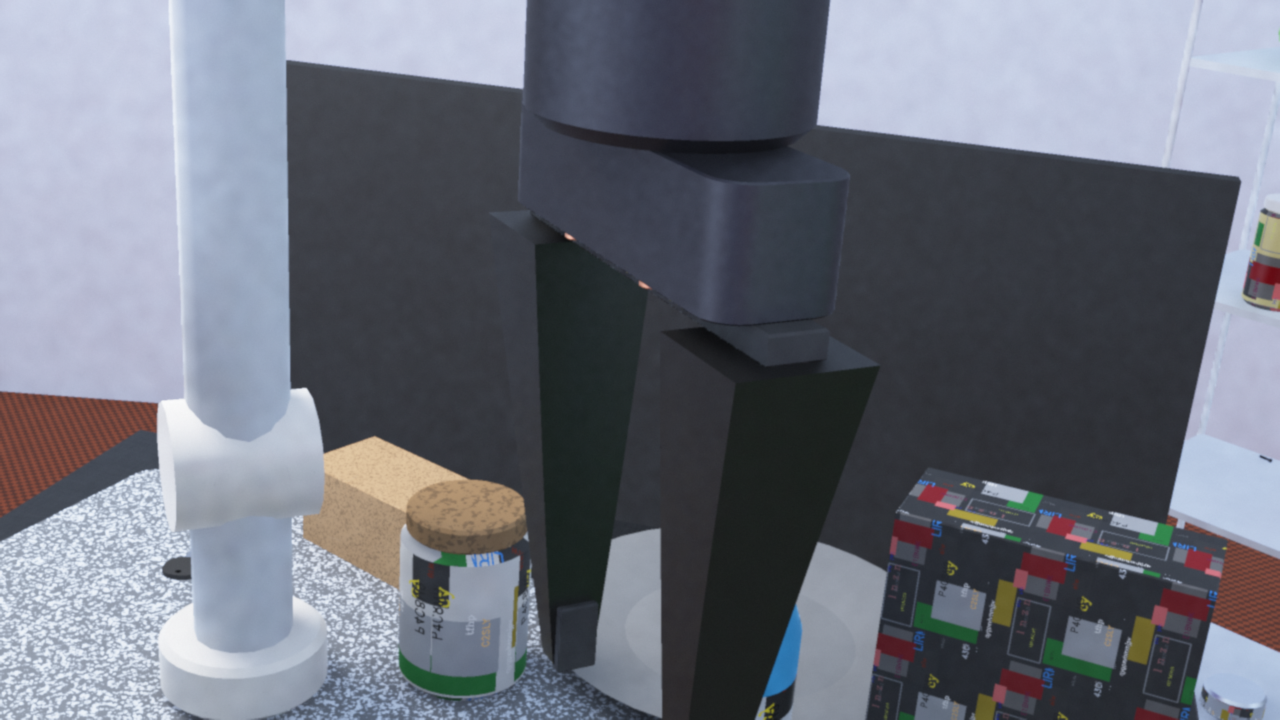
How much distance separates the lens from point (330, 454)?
1.02 m

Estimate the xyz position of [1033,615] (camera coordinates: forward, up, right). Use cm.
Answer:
(67.3, -11.8, 18.1)

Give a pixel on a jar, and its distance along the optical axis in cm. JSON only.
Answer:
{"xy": [464, 590], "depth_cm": 82.2}

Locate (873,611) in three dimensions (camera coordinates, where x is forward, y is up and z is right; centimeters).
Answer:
(96.7, -16.6, 15.4)

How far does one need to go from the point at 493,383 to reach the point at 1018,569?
0.77 m

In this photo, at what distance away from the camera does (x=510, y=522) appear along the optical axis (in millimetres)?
828

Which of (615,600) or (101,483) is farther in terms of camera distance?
(101,483)

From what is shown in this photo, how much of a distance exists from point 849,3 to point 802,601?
7.996ft

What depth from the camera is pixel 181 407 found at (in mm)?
782

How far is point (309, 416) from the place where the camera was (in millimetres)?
797

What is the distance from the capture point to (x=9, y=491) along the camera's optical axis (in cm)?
307.5

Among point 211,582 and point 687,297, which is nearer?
point 687,297

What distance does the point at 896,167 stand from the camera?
3.960 ft

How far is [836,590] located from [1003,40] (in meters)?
2.48

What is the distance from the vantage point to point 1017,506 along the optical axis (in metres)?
0.70

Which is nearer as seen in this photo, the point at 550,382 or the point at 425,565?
the point at 550,382

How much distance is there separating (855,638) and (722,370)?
28.78 inches

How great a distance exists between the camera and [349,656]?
890 mm
